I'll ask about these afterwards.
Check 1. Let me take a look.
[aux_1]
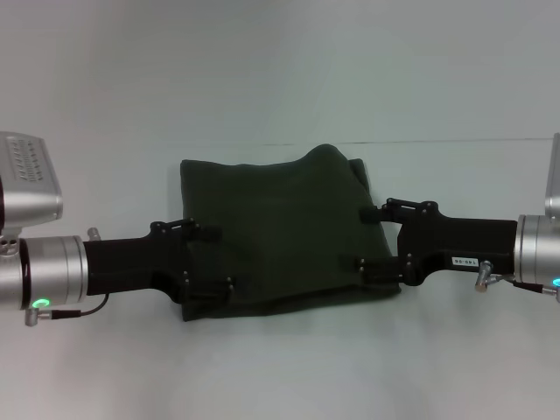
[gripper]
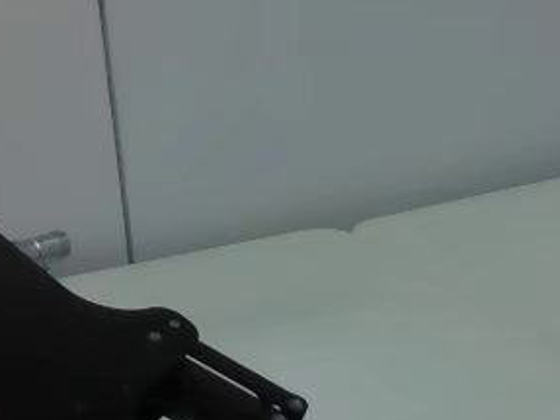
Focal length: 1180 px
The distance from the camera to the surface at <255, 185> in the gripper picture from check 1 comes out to eighty-nine centimetres.
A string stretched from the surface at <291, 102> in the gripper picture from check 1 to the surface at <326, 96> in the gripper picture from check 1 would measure three centimetres.
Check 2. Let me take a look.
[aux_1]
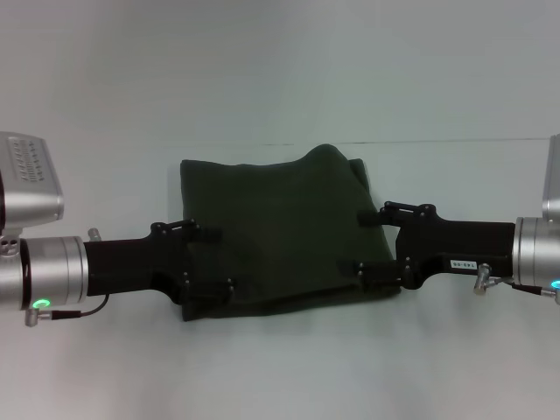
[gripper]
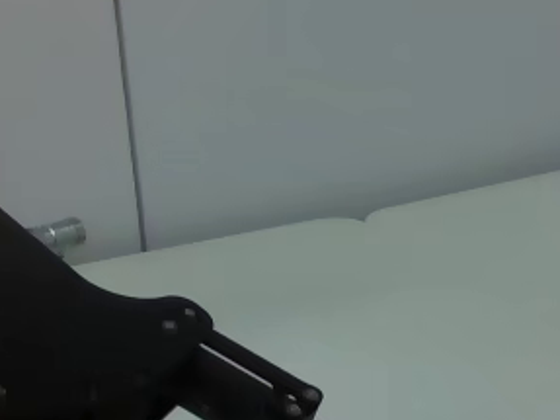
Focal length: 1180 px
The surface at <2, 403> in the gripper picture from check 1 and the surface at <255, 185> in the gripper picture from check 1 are fifty-eight centimetres apart.
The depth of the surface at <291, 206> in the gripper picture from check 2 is ninety centimetres.
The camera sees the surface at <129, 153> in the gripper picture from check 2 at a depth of eighty-four centimetres.
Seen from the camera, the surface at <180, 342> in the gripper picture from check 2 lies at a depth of thirty-six centimetres.
